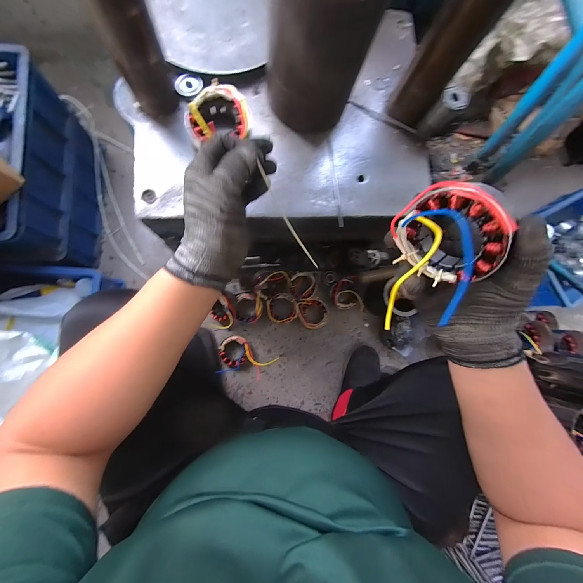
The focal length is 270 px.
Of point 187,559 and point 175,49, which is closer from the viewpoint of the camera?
point 187,559

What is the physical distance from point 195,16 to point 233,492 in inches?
25.43

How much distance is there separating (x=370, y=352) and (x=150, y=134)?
0.741 meters

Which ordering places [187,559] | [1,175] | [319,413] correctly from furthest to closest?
1. [319,413]
2. [1,175]
3. [187,559]

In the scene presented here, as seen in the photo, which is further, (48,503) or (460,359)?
(460,359)

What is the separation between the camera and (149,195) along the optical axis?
15.64 inches

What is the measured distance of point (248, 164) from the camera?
0.835ft

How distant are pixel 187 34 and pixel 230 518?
2.057 feet

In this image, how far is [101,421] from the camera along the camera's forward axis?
0.272m

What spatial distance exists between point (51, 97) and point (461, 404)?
98.5 centimetres

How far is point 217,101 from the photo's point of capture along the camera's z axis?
39.5cm

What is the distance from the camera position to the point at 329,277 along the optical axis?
863 millimetres

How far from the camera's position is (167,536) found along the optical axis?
0.745ft

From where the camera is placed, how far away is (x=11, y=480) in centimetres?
23.3

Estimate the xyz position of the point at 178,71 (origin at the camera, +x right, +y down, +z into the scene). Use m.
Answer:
(-0.170, -0.330, 0.408)

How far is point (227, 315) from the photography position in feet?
2.482

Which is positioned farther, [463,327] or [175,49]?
[175,49]

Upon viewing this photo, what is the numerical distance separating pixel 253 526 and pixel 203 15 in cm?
66.9

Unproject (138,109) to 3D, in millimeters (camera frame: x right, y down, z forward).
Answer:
(-230, -274, 409)

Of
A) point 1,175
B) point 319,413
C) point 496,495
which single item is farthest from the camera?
point 319,413

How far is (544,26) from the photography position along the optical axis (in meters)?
0.454

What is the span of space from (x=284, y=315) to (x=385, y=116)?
1.723ft

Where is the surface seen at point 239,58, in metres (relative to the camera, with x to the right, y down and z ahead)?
(-0.078, -0.353, 0.411)
